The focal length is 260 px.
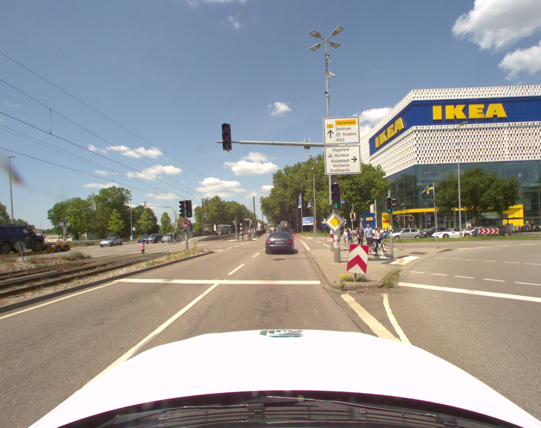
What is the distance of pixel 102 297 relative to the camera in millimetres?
6208

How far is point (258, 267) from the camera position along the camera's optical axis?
10780 millimetres

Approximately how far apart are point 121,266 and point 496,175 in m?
54.4

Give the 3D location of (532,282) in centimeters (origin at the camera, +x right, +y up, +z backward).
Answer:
(751, -193, -729)

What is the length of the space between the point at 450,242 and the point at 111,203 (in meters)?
83.7

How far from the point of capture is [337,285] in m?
6.82

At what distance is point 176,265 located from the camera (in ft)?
38.4

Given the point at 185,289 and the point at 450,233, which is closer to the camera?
the point at 185,289

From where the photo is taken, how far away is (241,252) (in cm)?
1834

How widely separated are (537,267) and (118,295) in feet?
47.8

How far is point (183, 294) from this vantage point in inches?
255

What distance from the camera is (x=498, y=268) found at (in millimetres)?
9685

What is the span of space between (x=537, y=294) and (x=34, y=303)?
11.2 meters

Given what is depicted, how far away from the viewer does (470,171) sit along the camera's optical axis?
43.3m

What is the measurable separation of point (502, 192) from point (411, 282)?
45317 mm

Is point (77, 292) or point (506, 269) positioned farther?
point (506, 269)

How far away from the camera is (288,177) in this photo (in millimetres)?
75497

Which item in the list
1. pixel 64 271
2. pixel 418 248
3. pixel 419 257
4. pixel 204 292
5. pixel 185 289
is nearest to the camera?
pixel 204 292

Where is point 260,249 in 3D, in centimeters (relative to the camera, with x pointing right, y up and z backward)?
(-77, -281, -2086)

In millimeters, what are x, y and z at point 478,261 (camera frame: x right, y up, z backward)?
(9970, -2226, -12328)

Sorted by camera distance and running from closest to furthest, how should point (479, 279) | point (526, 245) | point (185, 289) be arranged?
point (185, 289) → point (479, 279) → point (526, 245)

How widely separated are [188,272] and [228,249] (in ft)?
38.1

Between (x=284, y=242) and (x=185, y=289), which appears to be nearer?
(x=185, y=289)
